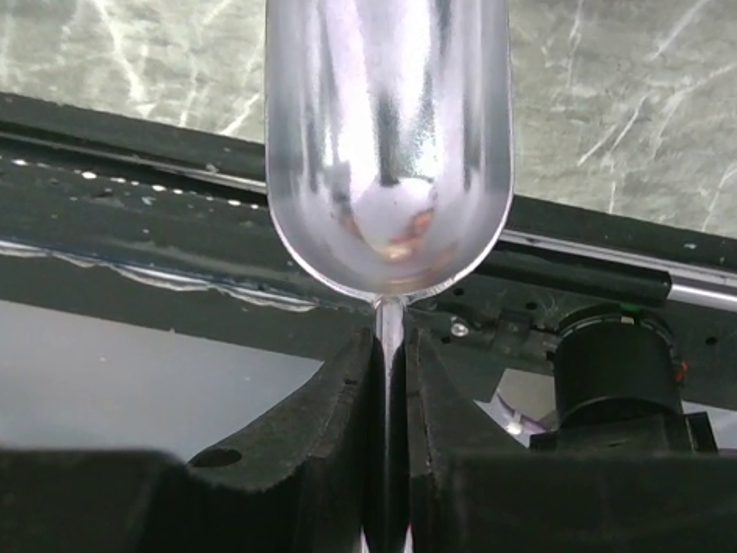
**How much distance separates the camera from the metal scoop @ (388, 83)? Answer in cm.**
12.9 centimeters

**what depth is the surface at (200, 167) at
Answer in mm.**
330 millimeters

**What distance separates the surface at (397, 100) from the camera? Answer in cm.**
13.0 centimeters

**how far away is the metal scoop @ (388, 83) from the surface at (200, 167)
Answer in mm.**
221 millimeters

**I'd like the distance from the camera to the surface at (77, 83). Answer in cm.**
30.3 centimeters

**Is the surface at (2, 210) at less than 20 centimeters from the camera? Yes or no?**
no

